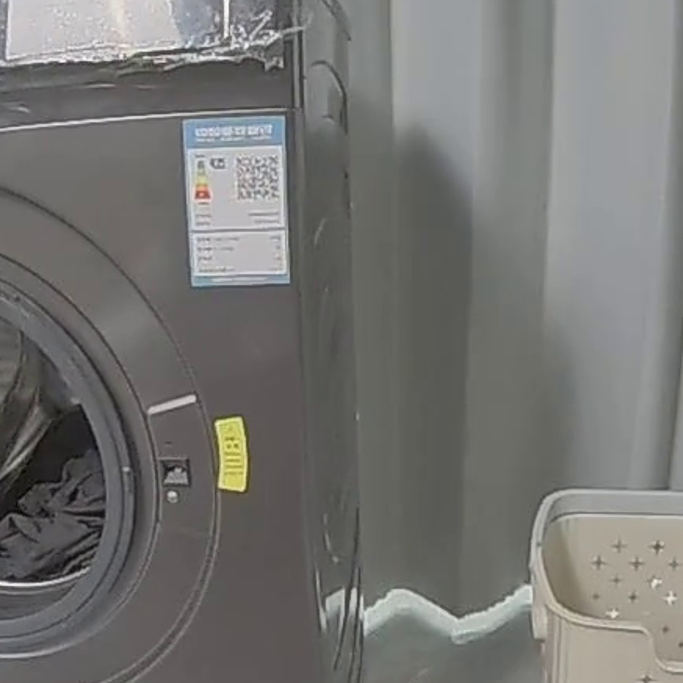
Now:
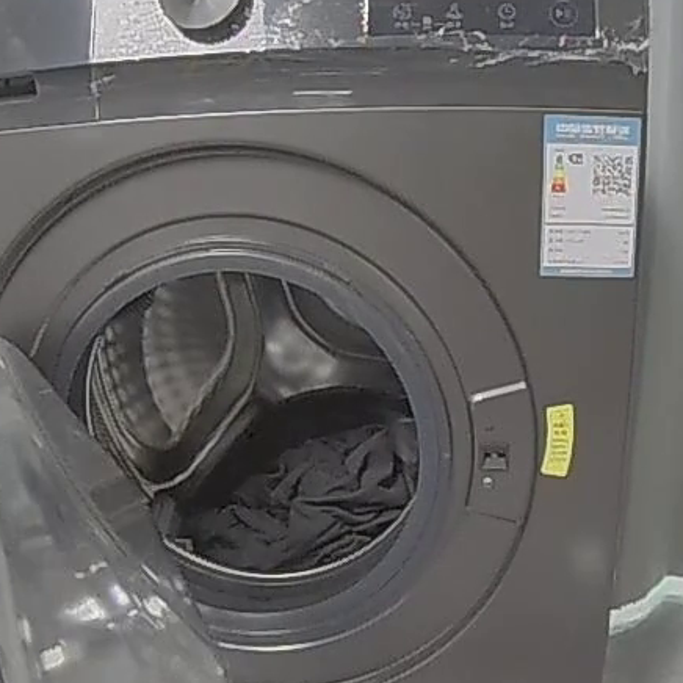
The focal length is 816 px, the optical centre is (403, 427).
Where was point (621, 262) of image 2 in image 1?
[271, 268]
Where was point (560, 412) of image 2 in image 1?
[229, 425]
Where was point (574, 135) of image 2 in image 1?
[214, 139]
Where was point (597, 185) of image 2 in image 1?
[242, 190]
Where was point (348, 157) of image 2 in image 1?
[6, 176]
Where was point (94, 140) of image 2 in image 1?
out of view
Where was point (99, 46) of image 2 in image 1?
out of view
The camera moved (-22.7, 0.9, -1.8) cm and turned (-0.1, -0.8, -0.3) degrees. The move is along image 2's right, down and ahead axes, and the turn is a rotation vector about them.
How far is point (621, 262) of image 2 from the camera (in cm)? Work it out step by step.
Match in image 1: (271, 268)
Lens distortion: small
Corrected for the turn = (271, 268) rotated by (0.1, 0.8, 0.3) degrees = (283, 266)
Shift in x = 283 − 621 = -338 px
Pixels from centre = 283 − 403 = -120 px
Depth = (focal length × move right − pixels from centre × move ahead) / shift = (816 × (-22.7) − (-120) × (-1.8)) / (-338) = (-18523.2 − 216) / (-338) = -18739.2 / (-338) = 55.4 cm
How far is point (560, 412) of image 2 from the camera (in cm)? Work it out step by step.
Match in image 1: (229, 425)
Lens distortion: small
Corrected for the turn = (229, 425) rotated by (0.1, 0.8, 0.3) degrees = (241, 423)
Shift in x = 241 − 560 = -319 px
Pixels from centre = 241 − 403 = -162 px
Depth = (focal length × move right − pixels from centre × move ahead) / shift = (816 × (-22.7) − (-162) × (-1.8)) / (-319) = (-18523.2 − 291.6) / (-319) = -18814.8 / (-319) = 59.0 cm
